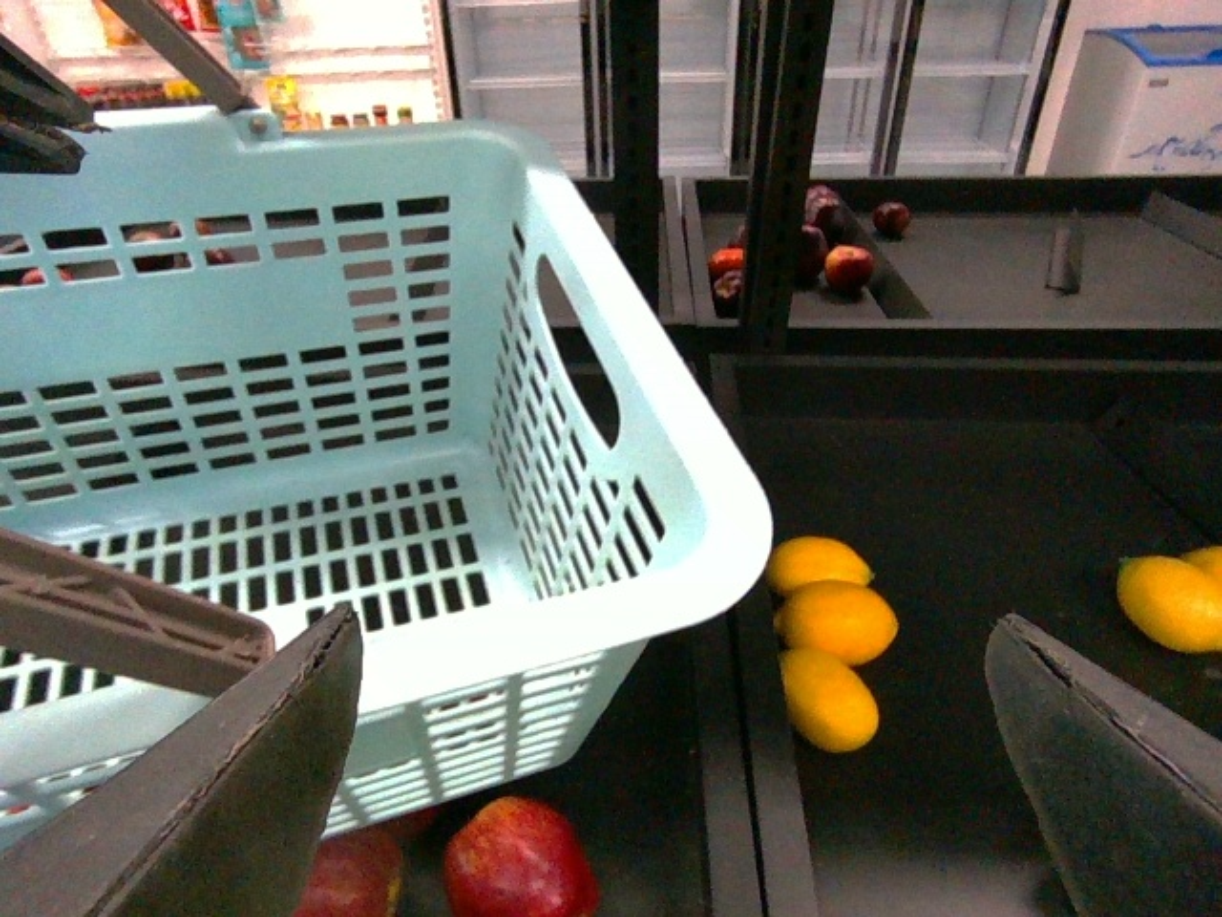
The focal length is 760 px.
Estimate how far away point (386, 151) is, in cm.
35.0
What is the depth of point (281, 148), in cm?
33.5
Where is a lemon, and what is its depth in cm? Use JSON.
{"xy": [1169, 597], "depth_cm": 58.7}
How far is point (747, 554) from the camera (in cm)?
20.1
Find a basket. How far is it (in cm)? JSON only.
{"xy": [298, 405], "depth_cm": 41.6}
